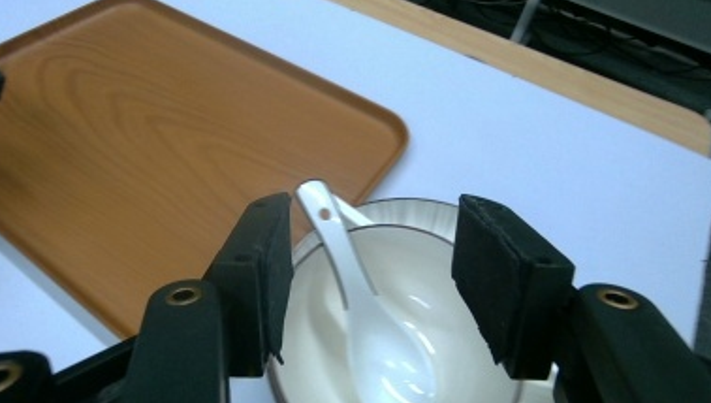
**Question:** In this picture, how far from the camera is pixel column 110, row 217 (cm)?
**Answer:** Estimated at 28.5 centimetres.

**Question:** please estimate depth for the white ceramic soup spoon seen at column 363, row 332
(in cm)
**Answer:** Maybe 20.8 centimetres.

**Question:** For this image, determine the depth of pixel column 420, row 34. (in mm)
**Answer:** Looks like 487 millimetres.

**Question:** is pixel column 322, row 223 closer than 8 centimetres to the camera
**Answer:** No

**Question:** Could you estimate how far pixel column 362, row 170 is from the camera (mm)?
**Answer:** 328 millimetres from the camera.

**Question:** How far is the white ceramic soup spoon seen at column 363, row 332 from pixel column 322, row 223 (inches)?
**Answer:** It's about 2.4 inches.

